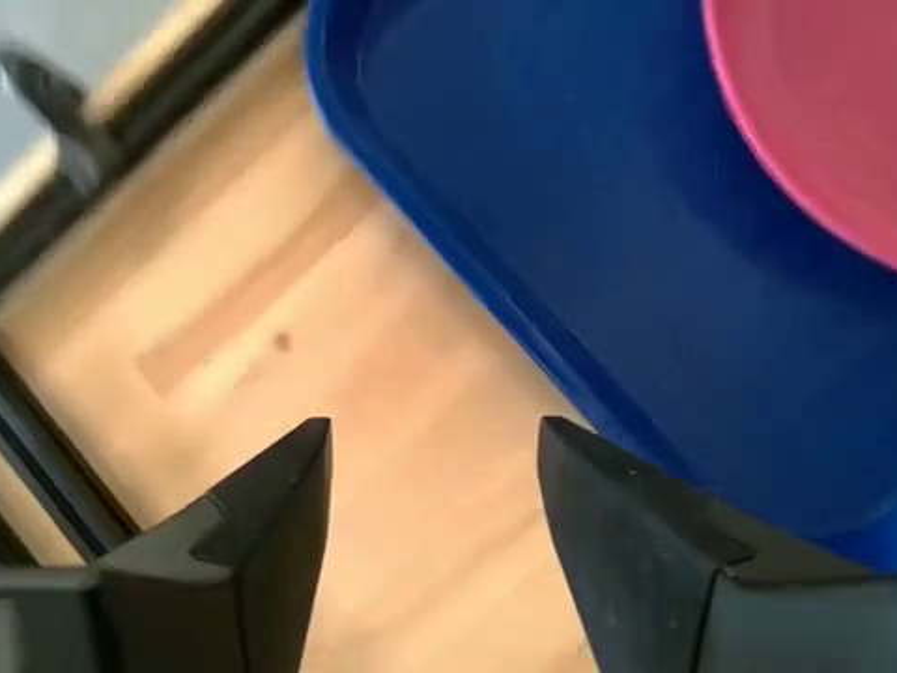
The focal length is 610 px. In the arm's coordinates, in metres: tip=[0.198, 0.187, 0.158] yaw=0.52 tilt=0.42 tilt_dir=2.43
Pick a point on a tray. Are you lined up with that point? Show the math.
Tray: at (770, 365)
Where the gripper would land: (466, 399)
Gap right in the image ~ 0.132 m
Gap up in the image ~ 0.015 m
Image right, in the arm's axes = (cos(yaw), sin(yaw)) = (cos(0.52), sin(0.52)) = (0.868, 0.497)
Image up, in the arm's axes = (-sin(yaw), cos(yaw)) = (-0.497, 0.868)
Move = gap right * image right + gap up * image up = 0.132 * (0.868, 0.497) + 0.015 * (-0.497, 0.868) = (0.107, 0.079) m
Target = tip + move = (0.198, 0.187) + (0.107, 0.079) = (0.305, 0.266) m
Distance to move = sqrt(0.107**2 + 0.079**2) = 0.133 m
Lined up (within 0.02 m)? 0.133 >= 0.02, so no
